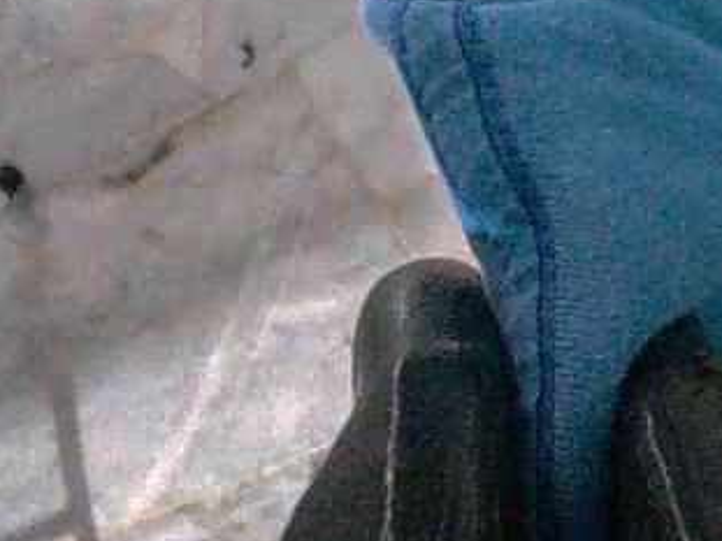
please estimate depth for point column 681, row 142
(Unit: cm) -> About 8 centimetres.
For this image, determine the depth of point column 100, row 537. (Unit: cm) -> About 83 centimetres.
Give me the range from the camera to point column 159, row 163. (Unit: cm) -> About 86 centimetres.
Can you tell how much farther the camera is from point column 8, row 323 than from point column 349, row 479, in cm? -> About 84 centimetres.
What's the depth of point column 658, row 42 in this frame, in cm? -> About 9 centimetres.
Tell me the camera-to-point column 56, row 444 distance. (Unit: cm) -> About 87 centimetres.
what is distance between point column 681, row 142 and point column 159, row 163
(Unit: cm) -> About 81 centimetres.
